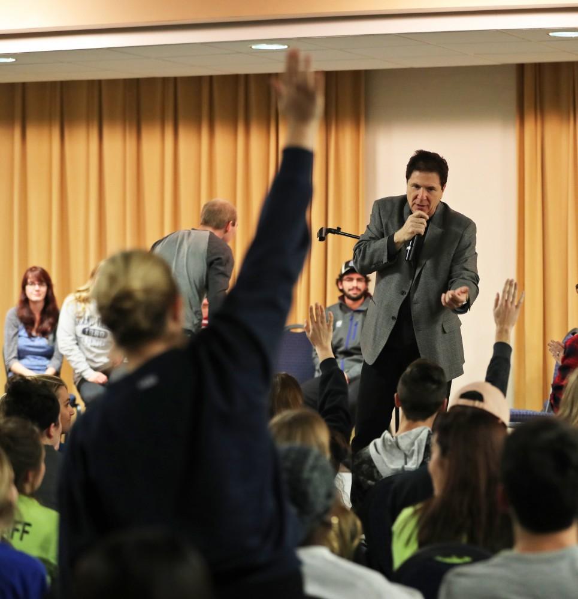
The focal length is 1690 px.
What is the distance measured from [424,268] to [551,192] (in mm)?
5683

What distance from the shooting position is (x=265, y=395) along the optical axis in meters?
2.49

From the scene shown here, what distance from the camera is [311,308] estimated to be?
18.7 ft

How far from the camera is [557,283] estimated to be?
12.2m

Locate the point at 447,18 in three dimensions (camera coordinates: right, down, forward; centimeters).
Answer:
(90, -160, 959)

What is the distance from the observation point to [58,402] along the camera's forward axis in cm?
600

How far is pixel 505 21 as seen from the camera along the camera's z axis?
31.1ft

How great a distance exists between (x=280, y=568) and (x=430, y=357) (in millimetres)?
4146

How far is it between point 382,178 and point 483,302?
129cm

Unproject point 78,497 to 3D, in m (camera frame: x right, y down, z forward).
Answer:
(-0.30, 0.28, 2.41)

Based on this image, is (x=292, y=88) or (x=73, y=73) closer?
(x=292, y=88)

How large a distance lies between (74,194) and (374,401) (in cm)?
767

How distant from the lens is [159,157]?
44.4 feet

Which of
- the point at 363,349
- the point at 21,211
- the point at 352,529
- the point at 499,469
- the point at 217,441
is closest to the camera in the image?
the point at 217,441

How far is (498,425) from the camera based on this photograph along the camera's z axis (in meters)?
3.77

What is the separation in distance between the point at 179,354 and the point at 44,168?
11.7 meters

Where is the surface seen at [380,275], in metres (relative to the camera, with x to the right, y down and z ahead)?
(0.37, -0.10, 6.81)

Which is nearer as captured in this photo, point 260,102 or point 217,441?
point 217,441

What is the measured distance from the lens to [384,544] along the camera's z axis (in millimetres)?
4306

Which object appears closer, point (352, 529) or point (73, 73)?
point (352, 529)

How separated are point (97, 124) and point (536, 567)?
11.4 metres

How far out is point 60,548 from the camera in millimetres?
2476

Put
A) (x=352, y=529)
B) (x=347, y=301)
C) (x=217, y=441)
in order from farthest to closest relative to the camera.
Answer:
(x=347, y=301) → (x=352, y=529) → (x=217, y=441)
